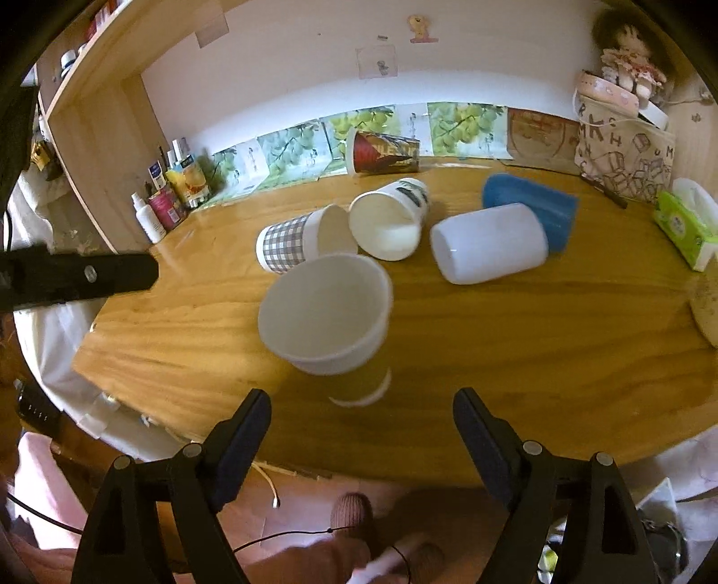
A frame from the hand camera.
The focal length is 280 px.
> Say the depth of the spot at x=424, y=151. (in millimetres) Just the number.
464
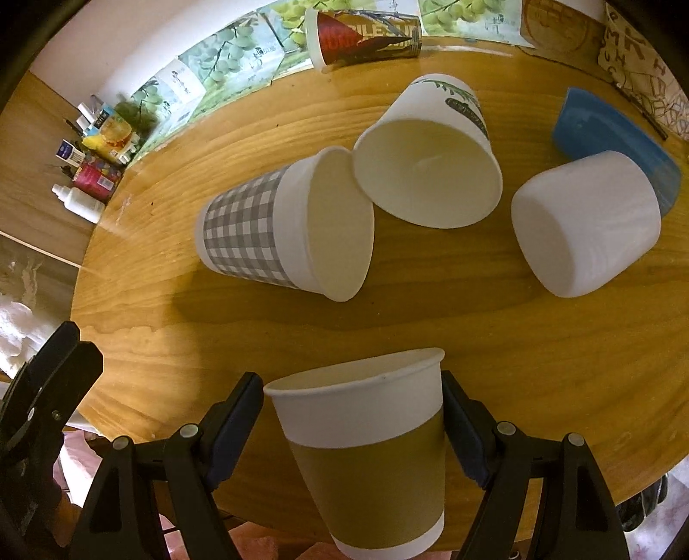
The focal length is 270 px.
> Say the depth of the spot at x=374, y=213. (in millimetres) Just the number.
153
